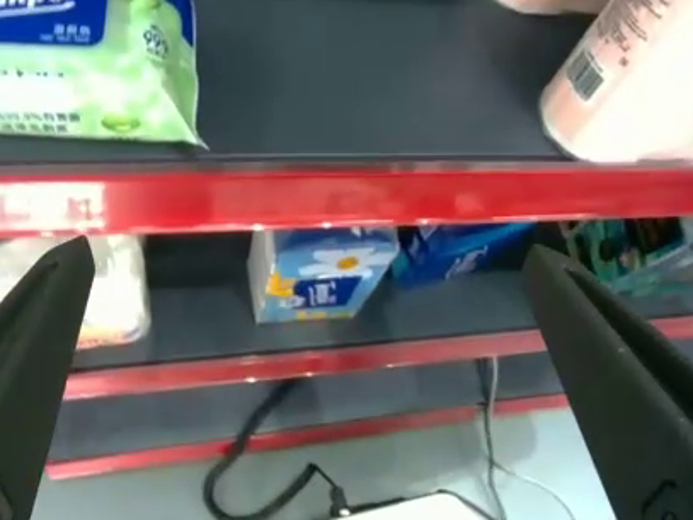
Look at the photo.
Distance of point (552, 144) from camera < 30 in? yes
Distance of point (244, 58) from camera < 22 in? yes
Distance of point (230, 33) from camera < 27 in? yes
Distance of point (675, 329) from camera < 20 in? no
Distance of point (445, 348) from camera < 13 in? no
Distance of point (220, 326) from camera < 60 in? yes
